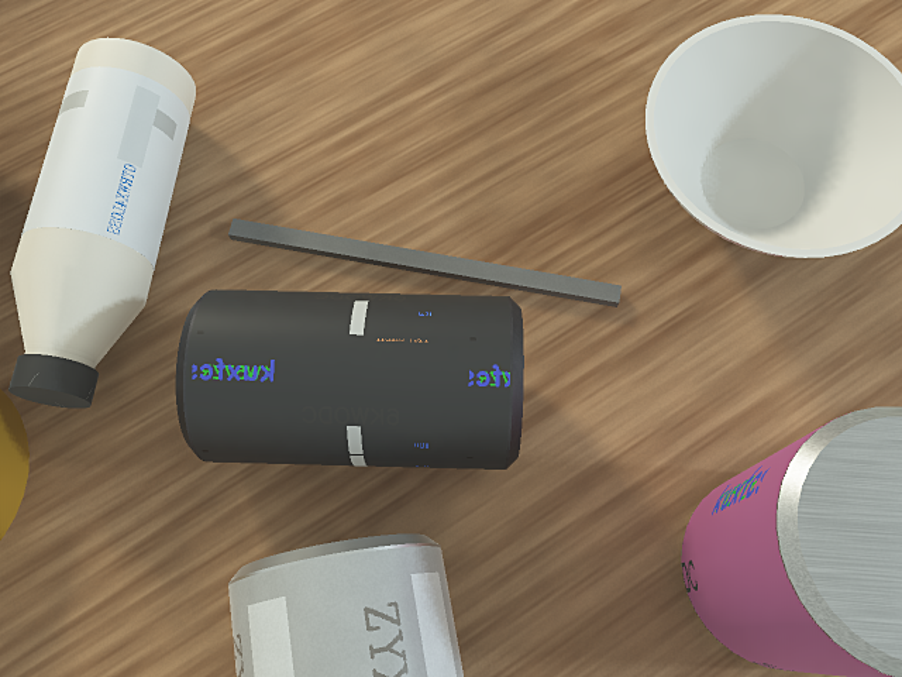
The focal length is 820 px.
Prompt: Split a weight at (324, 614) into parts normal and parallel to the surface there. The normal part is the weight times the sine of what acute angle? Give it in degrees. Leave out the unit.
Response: 89

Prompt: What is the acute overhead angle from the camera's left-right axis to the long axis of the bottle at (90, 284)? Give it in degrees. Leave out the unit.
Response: 84

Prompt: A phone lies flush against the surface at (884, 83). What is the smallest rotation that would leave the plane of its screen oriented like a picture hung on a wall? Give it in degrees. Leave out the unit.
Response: 26

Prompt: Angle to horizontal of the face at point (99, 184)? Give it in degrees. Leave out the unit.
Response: 21

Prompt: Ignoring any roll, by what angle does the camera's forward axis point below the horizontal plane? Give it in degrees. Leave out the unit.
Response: 70

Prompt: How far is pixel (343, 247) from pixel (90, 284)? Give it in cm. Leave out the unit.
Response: 10.5

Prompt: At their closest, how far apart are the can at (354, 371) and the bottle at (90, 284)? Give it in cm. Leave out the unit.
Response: 3.2

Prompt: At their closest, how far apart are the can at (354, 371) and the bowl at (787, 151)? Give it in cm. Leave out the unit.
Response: 7.8

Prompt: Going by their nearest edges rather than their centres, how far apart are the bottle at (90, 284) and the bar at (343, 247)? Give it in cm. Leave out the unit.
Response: 2.7

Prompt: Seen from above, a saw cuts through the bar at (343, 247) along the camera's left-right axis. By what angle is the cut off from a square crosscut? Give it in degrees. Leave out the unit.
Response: 78

